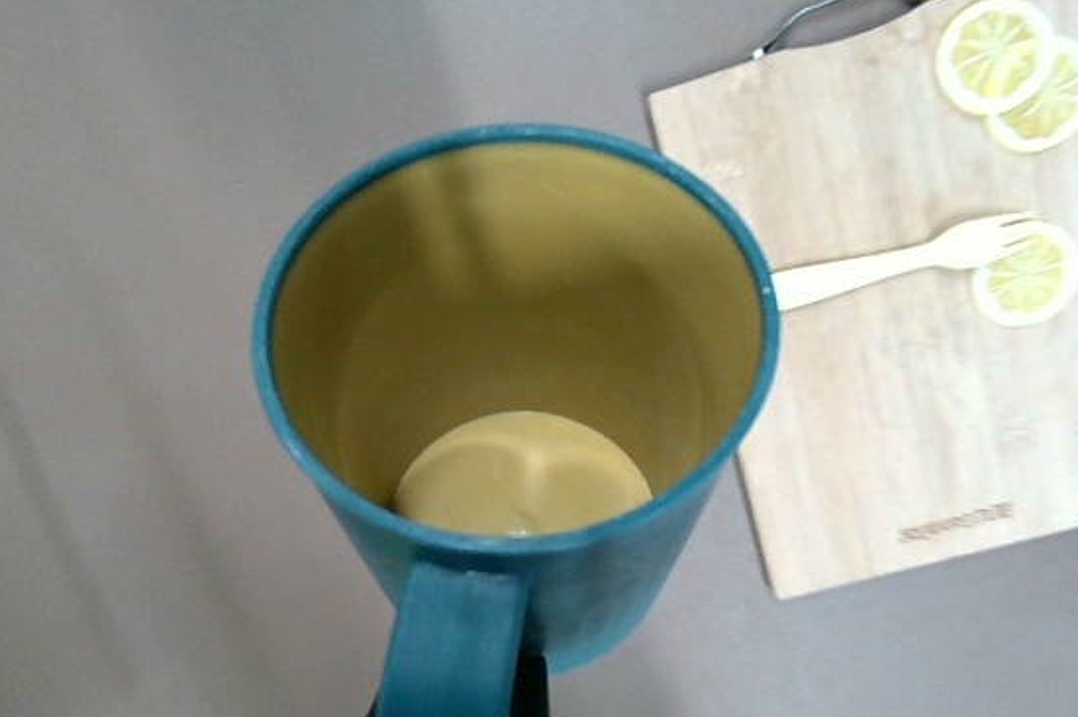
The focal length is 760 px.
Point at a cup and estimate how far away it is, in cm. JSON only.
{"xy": [516, 328], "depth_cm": 17.7}
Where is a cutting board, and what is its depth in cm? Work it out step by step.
Position in the image: (926, 431)
Edges: (867, 34), (994, 545)
Apparent size = √((994 - 867)² + (545 - 34)²) = 527 px
Real size ≈ 32.3 cm
Depth = focal length · real size / apparent size = 760 · 32.3 / 527 = 46.6 cm
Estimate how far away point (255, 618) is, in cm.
54.5
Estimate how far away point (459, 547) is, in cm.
10.3
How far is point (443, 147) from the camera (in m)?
0.135
